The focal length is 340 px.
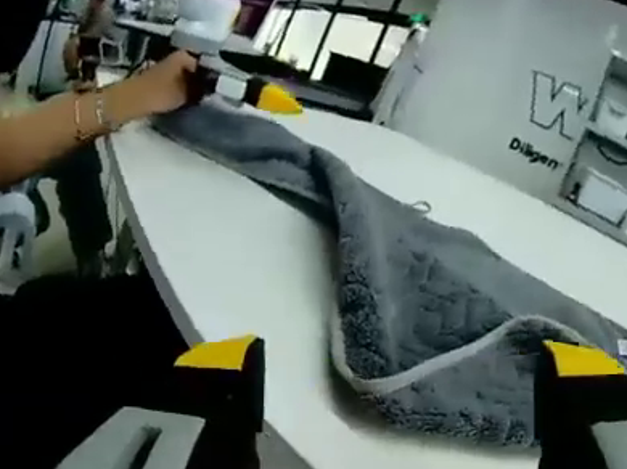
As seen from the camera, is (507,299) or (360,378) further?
(507,299)

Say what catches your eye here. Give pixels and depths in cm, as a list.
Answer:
- white desk (245,256): 23.4 cm

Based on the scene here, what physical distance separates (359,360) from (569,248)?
22.58 inches

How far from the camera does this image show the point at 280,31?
5.004 m

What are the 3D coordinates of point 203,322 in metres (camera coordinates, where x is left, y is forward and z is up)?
(0.059, 0.169, -0.046)

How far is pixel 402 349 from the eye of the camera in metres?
0.180

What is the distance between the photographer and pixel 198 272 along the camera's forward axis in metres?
0.202

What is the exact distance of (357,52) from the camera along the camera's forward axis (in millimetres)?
4011

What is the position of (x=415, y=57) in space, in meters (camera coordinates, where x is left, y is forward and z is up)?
(-0.853, 2.612, 1.572)

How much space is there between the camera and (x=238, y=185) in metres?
0.342

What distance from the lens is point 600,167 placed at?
1.903 meters

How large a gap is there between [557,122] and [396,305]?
2.822 meters

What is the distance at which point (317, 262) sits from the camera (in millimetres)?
256

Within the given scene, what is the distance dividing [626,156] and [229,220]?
2.865 meters

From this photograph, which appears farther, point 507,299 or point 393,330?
point 507,299

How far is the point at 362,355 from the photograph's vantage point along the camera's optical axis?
16.0cm

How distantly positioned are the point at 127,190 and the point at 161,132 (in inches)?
7.09

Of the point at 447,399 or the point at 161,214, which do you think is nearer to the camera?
the point at 447,399
